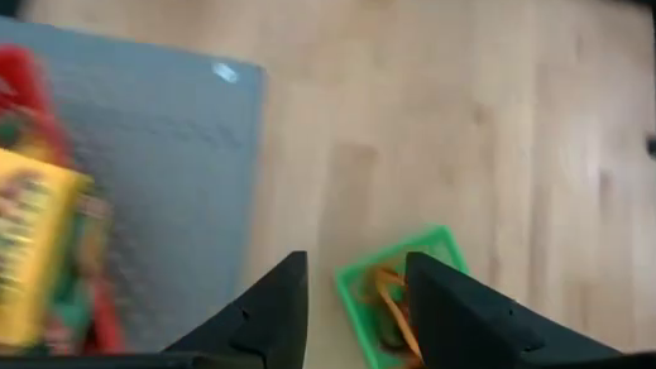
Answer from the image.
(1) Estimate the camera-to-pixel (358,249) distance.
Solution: The depth of pixel (358,249) is 39.9 cm.
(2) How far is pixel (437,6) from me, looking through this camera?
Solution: The distance between the lens and pixel (437,6) is 49.2 cm.
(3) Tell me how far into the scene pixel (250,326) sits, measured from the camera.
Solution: The distance between the lens and pixel (250,326) is 6.5 cm.
